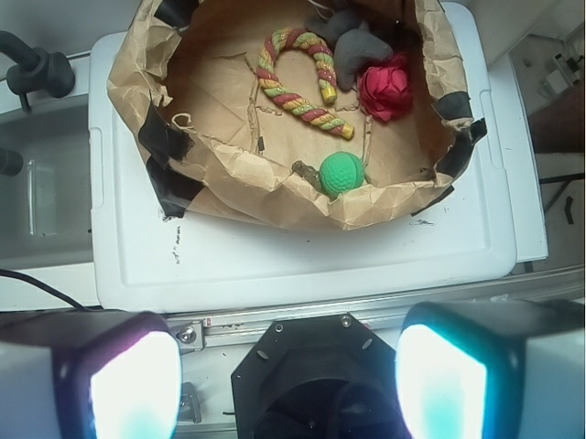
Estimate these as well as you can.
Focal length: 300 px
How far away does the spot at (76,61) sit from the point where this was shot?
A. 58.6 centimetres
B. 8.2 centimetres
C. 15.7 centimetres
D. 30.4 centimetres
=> D.
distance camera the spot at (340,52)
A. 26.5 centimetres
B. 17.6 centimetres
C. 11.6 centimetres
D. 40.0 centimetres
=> A.
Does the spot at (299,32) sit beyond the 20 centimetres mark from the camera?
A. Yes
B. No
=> A.
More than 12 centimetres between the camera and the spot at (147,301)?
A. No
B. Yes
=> B.
